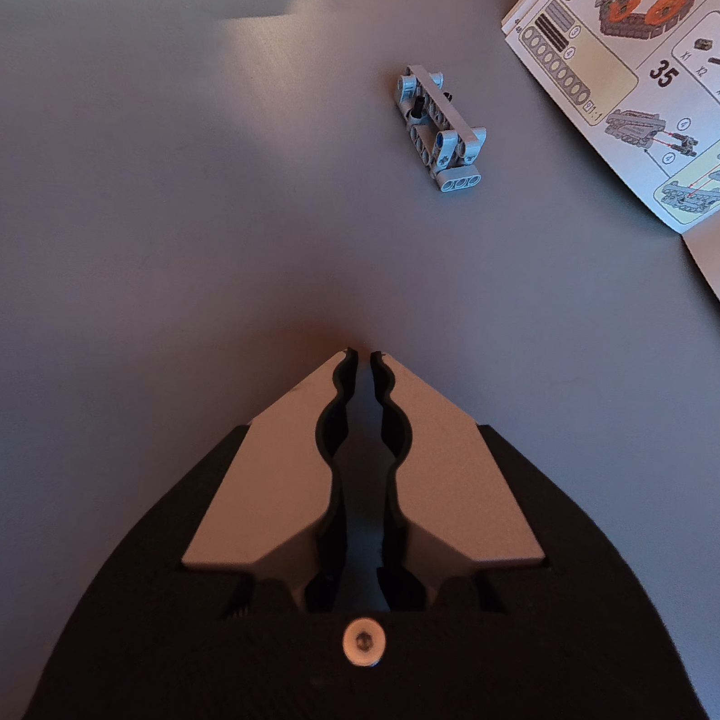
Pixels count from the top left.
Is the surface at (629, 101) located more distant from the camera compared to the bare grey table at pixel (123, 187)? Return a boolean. True
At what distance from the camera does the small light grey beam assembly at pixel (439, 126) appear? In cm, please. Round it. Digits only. 19
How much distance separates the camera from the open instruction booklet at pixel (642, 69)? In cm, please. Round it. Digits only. 20
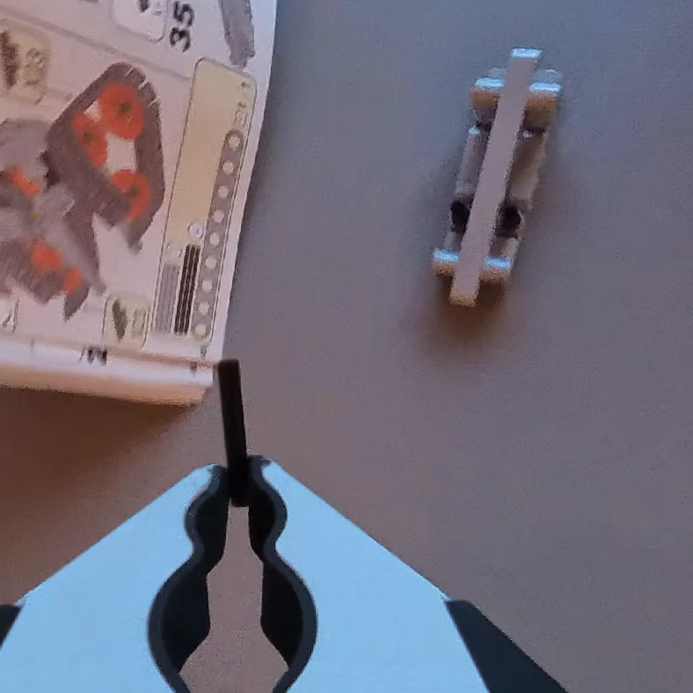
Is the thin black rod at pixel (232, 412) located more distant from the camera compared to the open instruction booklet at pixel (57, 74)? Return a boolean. False
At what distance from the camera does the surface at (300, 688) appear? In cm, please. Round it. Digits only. 8
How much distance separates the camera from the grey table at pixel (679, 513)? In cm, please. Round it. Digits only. 24
